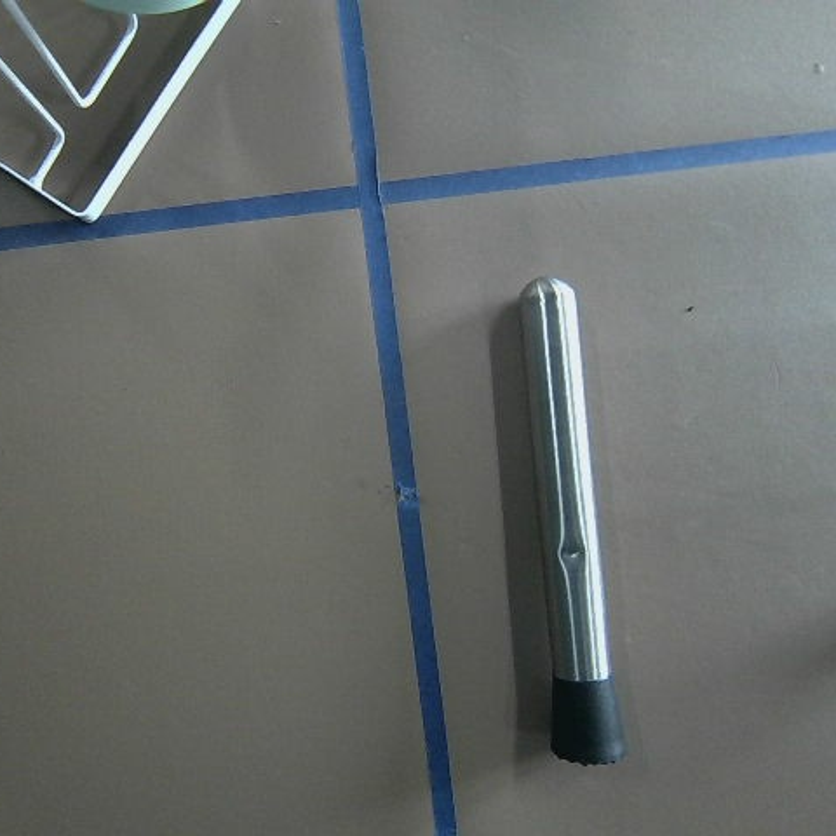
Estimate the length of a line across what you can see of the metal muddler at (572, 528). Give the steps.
Real size ≈ 20.7 cm
Opposite edges: (554, 280), (589, 762)
Size in pixels = √((589 - 554)² + (762 - 280)²) = 483 px
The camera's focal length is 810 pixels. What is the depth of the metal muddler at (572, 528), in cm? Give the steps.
Distance from the camera = focal length × real size / size in pixels = 810 × 20.7 / 483 = 34.7 cm
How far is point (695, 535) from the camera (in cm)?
36.6
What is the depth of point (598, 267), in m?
0.36
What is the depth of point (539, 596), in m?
0.36
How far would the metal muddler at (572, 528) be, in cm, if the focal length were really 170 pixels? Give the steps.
Distance from the camera = focal length × real size / size in pixels = 170 × 20.7 / 483 = 7.3 cm
